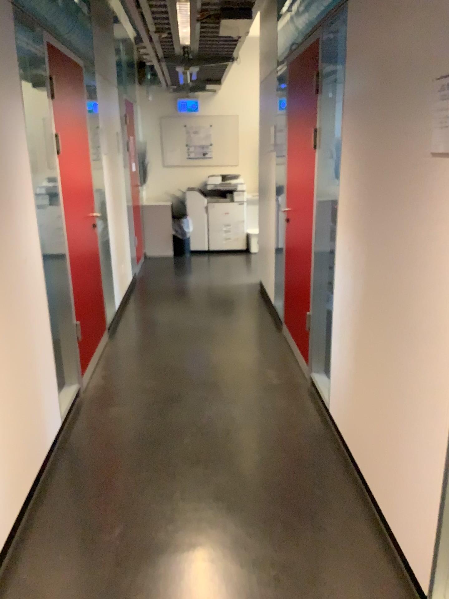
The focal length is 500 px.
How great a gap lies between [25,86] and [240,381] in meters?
2.17

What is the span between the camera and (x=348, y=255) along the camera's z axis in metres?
2.41

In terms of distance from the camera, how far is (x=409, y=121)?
166 cm

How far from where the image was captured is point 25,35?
249 centimetres

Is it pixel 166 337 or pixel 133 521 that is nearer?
pixel 133 521

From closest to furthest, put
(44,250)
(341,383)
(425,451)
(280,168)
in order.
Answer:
(425,451), (341,383), (44,250), (280,168)

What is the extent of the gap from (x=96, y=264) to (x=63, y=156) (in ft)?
3.18

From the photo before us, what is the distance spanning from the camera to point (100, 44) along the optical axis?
445 centimetres

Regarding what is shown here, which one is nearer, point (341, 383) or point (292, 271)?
point (341, 383)

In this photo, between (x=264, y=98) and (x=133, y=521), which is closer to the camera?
(x=133, y=521)

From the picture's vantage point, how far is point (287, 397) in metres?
3.19

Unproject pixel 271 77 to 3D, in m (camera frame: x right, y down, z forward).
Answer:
(0.42, -1.91, 4.46)

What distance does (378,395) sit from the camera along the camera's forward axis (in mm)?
2047

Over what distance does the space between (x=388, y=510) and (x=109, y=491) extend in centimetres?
123

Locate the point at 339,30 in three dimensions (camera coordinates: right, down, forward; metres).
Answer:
(0.57, -1.30, 2.48)

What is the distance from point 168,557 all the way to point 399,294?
1.33m

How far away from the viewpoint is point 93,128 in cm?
393

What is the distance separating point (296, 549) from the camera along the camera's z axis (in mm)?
1981

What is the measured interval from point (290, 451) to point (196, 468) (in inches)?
19.6

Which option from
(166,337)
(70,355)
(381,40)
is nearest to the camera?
(381,40)

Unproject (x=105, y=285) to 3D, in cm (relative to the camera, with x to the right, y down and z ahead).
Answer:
(-97, -6, 413)

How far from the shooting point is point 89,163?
3.70 m

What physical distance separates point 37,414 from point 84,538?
59 cm
